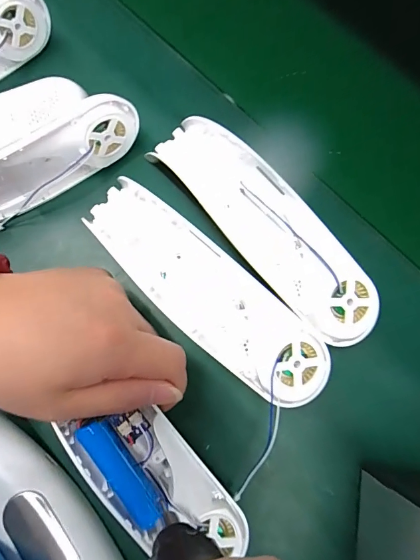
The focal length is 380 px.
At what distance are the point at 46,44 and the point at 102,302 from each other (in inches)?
10.00

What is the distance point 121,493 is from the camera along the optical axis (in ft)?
0.684

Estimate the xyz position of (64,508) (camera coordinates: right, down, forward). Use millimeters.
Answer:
(-89, 140, 232)

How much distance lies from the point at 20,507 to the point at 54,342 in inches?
4.57

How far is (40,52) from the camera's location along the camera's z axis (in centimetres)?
31.7

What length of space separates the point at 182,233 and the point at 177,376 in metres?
0.089

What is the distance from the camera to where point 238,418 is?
0.263 metres

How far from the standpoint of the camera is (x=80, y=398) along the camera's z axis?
0.186 metres

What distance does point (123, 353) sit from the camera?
0.187m

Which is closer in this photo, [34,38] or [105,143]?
[105,143]

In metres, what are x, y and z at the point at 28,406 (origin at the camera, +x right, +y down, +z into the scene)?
(-0.085, 0.060, 0.178)

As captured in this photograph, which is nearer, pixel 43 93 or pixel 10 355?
pixel 10 355

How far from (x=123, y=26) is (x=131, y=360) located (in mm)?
483

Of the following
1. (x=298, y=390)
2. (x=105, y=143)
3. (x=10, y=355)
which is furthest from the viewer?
(x=105, y=143)

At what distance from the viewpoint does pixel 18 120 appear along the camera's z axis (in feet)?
0.916

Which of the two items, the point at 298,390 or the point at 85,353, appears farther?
the point at 298,390

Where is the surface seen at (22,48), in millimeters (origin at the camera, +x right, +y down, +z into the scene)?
(-149, -184, 303)

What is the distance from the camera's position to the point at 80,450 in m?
0.204

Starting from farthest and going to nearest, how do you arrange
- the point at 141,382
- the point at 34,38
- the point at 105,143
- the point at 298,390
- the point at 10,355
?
1. the point at 34,38
2. the point at 105,143
3. the point at 298,390
4. the point at 141,382
5. the point at 10,355

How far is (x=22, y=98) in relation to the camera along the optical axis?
28.4 centimetres

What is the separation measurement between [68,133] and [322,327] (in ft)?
0.691

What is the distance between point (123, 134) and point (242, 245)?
12.1 centimetres

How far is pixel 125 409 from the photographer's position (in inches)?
7.83
